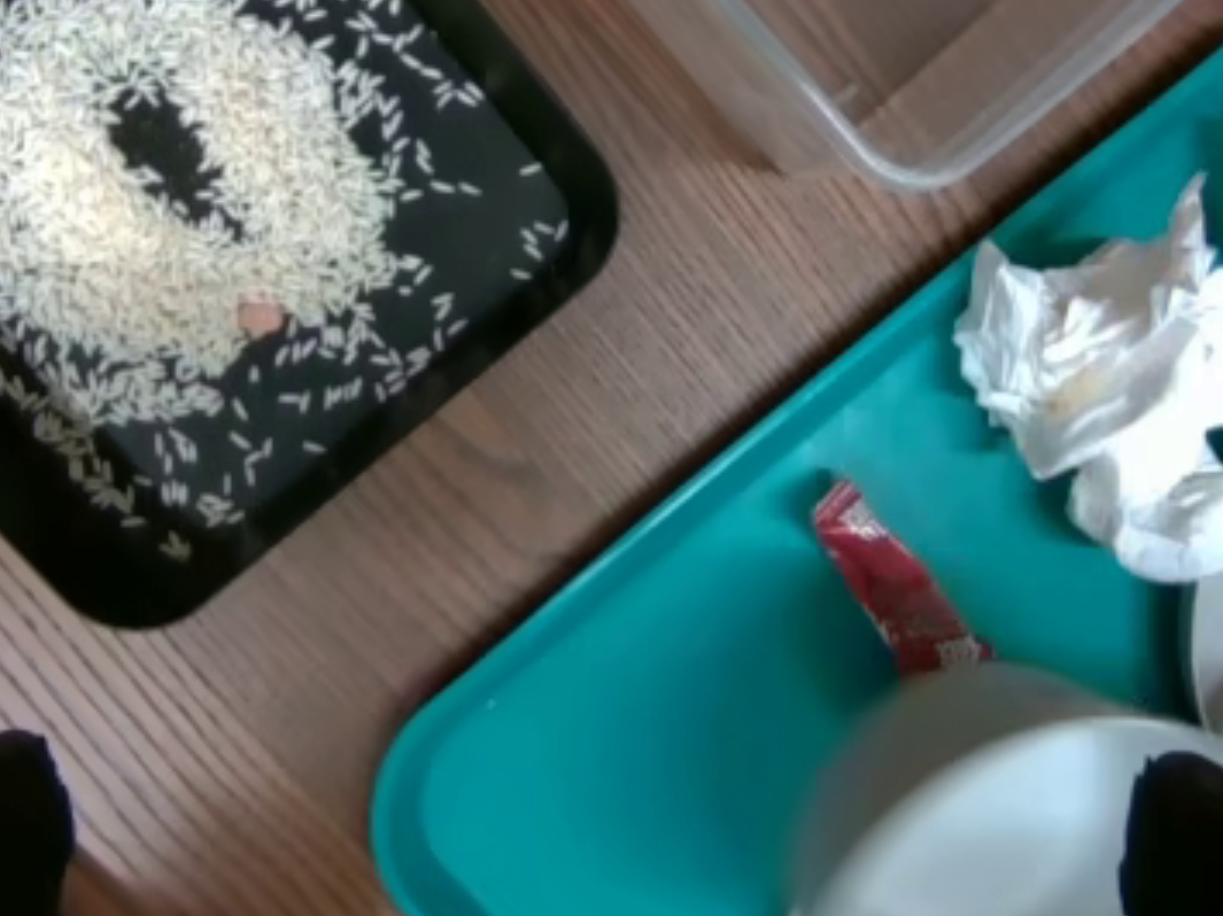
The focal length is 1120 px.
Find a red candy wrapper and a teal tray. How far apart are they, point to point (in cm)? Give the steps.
Red candy wrapper: at (890, 583), depth ≈ 34.5 cm
Teal tray: at (601, 773), depth ≈ 35.7 cm
Offset in the image plane ≈ 10.9 cm
Depth offset = 35.7 - 34.5 = 1.2 cm
Total distance = √(offset in the image plane² + depth offset²) = √(10.9² + 1.2²) = 11.0 cm
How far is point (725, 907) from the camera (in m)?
0.365
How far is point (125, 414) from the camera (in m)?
0.330
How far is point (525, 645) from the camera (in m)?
0.343
